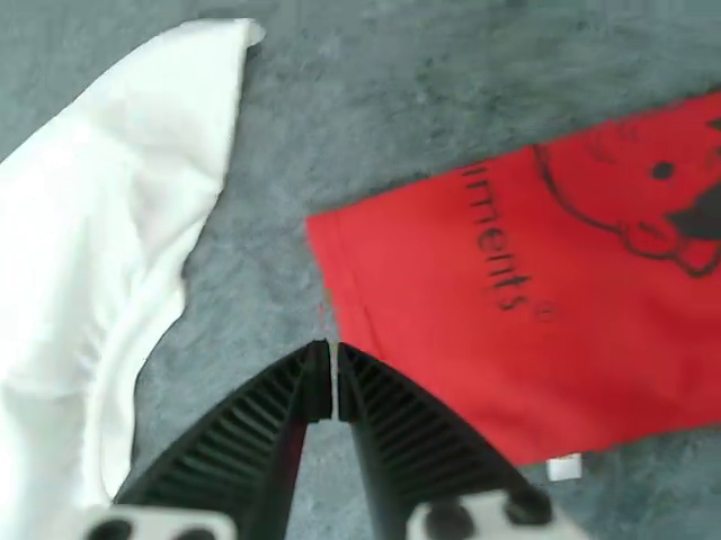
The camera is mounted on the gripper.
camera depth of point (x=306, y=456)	27.4 centimetres
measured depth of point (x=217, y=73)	24.2 centimetres
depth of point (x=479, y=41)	24.7 centimetres
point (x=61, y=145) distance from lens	23.2 centimetres
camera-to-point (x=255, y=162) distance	26.6 centimetres
